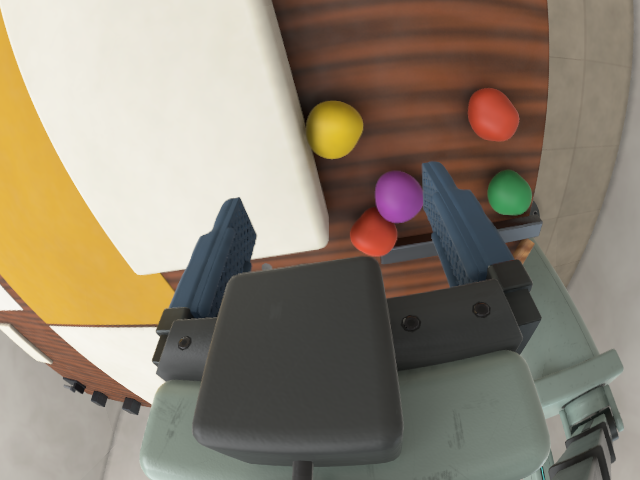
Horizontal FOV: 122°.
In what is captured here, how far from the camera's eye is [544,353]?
0.710 metres

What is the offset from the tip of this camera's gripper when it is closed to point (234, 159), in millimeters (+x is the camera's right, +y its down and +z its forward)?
(-75, -44, 72)

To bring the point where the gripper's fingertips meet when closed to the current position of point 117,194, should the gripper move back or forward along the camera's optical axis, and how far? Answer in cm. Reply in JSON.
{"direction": "forward", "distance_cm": 9.1}

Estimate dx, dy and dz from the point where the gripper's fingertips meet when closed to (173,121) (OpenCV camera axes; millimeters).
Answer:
(-122, -73, 48)

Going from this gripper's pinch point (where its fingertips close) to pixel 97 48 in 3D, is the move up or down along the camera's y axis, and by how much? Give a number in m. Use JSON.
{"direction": "up", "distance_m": 0.130}

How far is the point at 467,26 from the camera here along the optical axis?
0.194 metres

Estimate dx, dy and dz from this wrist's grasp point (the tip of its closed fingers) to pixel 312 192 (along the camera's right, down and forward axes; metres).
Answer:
(-0.013, -0.020, 0.097)

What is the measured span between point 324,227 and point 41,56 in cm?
32.2

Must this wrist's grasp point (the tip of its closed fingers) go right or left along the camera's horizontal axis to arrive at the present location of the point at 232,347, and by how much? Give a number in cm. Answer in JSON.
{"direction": "left", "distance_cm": 2.2}

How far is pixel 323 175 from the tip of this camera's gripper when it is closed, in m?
0.149

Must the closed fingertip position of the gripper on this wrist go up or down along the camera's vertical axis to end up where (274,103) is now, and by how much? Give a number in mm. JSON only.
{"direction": "up", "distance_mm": 77}

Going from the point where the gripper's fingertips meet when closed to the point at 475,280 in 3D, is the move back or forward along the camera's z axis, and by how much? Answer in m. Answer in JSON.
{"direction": "back", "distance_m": 0.070}

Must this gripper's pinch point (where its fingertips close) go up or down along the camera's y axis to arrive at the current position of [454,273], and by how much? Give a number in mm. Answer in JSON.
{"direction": "down", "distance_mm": 34}

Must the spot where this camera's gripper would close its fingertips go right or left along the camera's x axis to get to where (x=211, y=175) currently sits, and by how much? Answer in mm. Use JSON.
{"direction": "left", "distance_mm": 98}

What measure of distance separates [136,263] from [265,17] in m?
0.294

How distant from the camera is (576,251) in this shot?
4.463ft

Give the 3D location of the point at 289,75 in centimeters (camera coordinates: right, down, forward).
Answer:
(-2.4, -12.9, 21.1)

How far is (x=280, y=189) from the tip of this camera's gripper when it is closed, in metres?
0.101

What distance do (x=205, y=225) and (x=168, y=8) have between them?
0.194 metres

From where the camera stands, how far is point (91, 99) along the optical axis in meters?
0.184
